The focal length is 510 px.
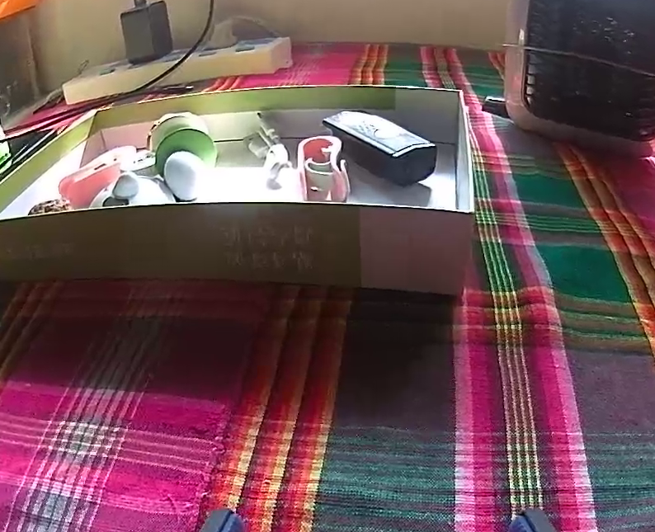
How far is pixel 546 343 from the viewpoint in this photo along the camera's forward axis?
0.16 metres

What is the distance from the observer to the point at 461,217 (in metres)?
0.16

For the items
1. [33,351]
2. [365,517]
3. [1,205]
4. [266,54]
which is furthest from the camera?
[266,54]

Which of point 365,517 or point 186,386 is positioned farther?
point 186,386

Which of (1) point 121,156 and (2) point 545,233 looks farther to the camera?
(1) point 121,156

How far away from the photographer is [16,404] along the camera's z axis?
0.518 ft

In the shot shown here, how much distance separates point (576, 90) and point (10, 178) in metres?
0.33

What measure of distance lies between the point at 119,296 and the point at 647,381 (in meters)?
0.20

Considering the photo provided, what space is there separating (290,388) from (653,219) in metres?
0.21

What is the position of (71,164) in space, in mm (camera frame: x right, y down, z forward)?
(-166, -75, 301)

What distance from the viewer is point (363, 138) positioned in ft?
0.83

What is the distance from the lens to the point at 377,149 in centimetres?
24.5

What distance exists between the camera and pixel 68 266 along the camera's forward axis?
20.9 centimetres

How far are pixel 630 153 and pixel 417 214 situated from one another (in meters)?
0.22

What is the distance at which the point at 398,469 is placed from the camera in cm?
12.7

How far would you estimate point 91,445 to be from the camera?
0.14 m

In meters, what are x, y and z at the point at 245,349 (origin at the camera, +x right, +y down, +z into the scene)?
(-0.028, 0.028, 0.169)

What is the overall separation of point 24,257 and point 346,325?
6.12 inches

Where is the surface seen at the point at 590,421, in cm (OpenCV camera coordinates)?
(8.0, 4.4, 13.5)

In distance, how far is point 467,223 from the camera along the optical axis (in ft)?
0.54

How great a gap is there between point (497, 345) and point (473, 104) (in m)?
0.27

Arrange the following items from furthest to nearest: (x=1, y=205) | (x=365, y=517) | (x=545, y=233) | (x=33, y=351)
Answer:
(x=1, y=205), (x=545, y=233), (x=33, y=351), (x=365, y=517)

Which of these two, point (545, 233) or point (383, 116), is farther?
point (383, 116)
